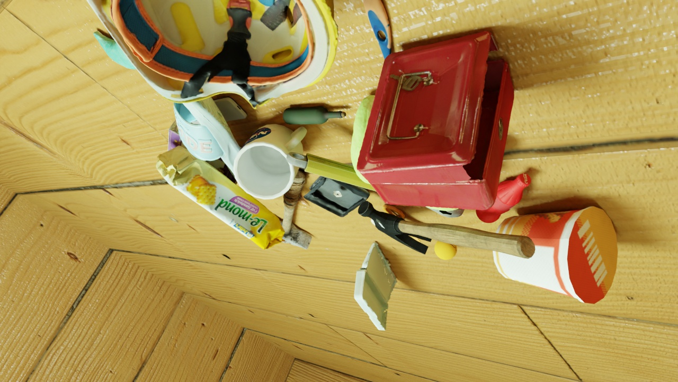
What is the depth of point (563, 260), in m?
0.617
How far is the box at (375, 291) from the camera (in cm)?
107.4
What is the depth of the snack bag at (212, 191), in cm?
88.5
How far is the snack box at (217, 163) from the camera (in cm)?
94.3
